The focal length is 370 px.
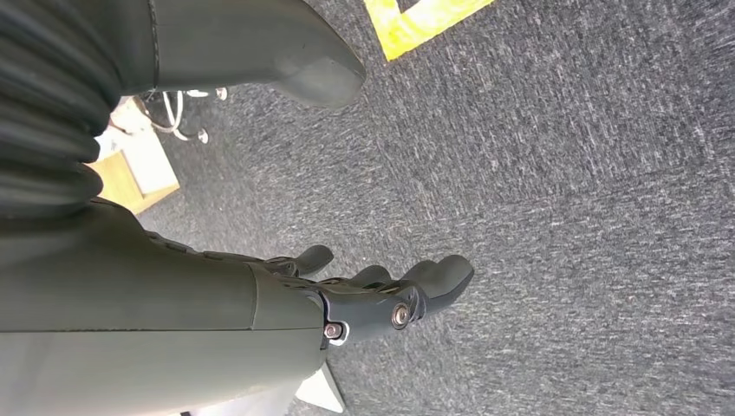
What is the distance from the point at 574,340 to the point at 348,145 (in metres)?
0.58

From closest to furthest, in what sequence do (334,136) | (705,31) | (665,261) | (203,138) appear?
(705,31) < (665,261) < (334,136) < (203,138)

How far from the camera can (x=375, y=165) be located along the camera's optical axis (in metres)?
0.80

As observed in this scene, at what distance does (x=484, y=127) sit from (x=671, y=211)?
0.931ft

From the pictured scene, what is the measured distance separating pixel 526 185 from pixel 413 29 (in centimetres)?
32.2

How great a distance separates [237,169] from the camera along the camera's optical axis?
1.16 metres

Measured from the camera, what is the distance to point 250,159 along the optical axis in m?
1.09

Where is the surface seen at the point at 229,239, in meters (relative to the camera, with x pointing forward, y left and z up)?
(1.376, 0.506, -0.098)

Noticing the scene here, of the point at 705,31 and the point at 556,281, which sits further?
the point at 556,281

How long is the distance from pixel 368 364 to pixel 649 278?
2.509 feet

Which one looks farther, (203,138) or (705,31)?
(203,138)

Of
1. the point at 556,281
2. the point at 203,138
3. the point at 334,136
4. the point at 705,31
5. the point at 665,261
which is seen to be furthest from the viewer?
the point at 203,138

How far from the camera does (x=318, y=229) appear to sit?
1.01m

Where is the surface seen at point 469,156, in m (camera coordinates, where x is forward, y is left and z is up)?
(0.654, -0.180, 0.099)

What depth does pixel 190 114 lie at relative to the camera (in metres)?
1.22

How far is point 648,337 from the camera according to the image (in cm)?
57.1

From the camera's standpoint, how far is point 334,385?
1254 millimetres

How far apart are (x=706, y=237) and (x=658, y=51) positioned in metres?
0.25

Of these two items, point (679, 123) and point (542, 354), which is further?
point (542, 354)

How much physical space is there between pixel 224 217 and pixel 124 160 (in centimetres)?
61.7

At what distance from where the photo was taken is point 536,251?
2.090 ft

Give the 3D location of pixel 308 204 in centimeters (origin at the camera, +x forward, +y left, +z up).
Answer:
(99.6, 15.3, 2.4)

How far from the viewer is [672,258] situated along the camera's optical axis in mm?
514
